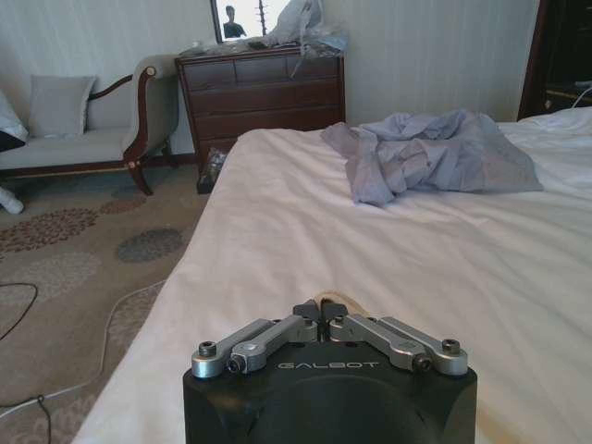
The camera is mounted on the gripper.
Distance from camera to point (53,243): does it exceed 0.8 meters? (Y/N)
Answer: Y
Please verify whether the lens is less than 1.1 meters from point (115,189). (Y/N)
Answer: N
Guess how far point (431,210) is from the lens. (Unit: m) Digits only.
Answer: 0.67
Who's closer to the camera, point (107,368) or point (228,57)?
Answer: point (107,368)
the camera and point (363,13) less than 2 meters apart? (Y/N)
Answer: N
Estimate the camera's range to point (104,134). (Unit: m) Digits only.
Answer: 2.78
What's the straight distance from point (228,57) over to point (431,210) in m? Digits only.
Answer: 2.24
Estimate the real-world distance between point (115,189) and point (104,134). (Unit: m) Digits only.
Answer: 0.42
